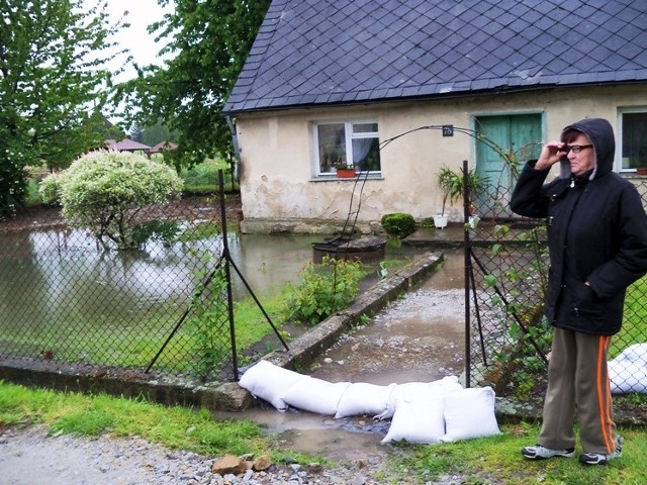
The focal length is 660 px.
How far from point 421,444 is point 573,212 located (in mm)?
1778

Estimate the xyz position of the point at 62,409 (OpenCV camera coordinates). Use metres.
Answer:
(-2.08, 1.33, 5.25)

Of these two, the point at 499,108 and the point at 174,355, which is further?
the point at 499,108

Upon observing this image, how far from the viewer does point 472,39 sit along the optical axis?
43.3 feet

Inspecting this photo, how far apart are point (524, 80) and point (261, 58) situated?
6.28m

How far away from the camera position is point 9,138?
1988cm

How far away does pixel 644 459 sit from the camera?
145 inches

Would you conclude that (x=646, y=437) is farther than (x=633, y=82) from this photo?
No

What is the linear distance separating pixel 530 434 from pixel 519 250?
6179 mm

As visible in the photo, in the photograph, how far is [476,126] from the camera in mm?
12969

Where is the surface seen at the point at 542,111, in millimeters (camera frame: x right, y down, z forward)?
(4080, -2441, 12320)

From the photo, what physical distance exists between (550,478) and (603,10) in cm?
1123

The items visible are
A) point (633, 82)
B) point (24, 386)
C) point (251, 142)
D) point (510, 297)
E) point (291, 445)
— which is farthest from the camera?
point (251, 142)

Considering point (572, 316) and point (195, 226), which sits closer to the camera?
point (572, 316)

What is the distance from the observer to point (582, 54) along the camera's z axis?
11.9 metres

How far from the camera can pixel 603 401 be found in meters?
3.63

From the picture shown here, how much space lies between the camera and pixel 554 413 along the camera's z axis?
377 centimetres

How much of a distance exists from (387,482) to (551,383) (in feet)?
3.65

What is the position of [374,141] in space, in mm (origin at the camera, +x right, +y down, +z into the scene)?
(1086, -2141, 14062)

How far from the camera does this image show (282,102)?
45.7 ft

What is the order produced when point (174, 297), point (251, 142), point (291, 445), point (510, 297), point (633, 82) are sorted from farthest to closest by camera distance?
1. point (251, 142)
2. point (633, 82)
3. point (174, 297)
4. point (510, 297)
5. point (291, 445)

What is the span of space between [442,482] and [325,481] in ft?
2.26

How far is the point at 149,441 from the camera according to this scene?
462cm
